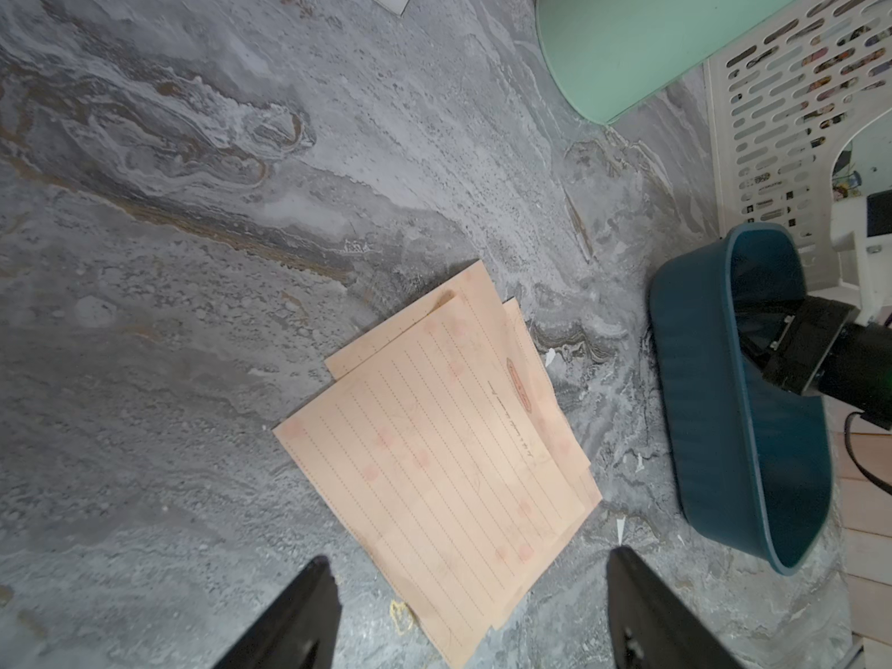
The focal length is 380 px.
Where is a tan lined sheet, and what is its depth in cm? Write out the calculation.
Location: (419, 450)
Edges: (366, 362), (528, 576)
Apparent size = sqrt((528 - 366)**2 + (576 - 362)**2) = 268 px
Actual size ~ 14.5 cm
Distance from the camera = focal length * actual size / apparent size = 380 * 14.5 / 268 = 20.6 cm
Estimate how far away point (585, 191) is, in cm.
28.0
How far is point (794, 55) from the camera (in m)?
0.35
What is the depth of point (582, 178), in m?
0.28
